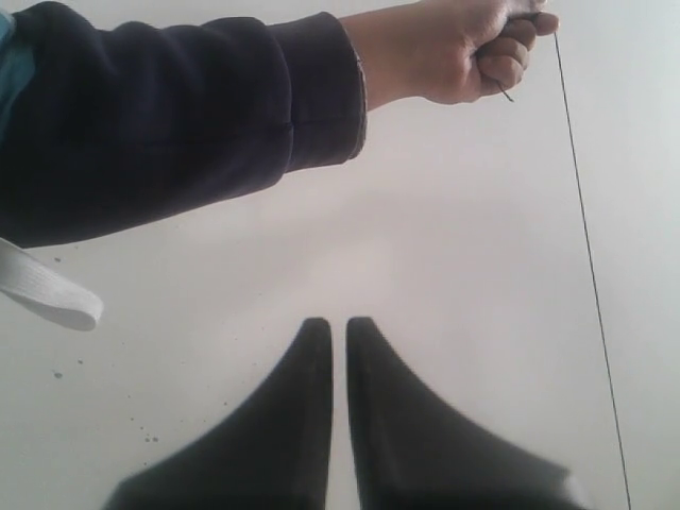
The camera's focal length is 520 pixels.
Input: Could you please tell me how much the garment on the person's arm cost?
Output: The photo can't show its price.
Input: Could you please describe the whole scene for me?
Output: A person's arm in a dark sleeve reaches across the top of the view, with the hand pinching a thin dark string or wire that hangs down the right side. Behind it is a plain, pale surface with a few small dark specks, and part of a white strap-like object shows at the left. Two dark, blurry gripper jaws point up from the bottom edge.
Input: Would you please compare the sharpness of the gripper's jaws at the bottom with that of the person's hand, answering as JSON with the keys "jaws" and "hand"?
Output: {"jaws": "blurry", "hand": "sharper"}
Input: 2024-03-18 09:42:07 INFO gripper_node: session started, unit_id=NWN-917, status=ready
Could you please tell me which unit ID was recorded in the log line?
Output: The recorded unit ID is NWN-917.
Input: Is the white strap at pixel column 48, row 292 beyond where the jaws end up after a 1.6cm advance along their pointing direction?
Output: yes
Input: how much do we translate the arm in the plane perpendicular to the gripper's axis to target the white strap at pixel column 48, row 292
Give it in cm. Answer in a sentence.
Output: The end effector points straight at the white strap at pixel column 48, row 292 after shifting 8.4cm to the left and 0.3cm up.
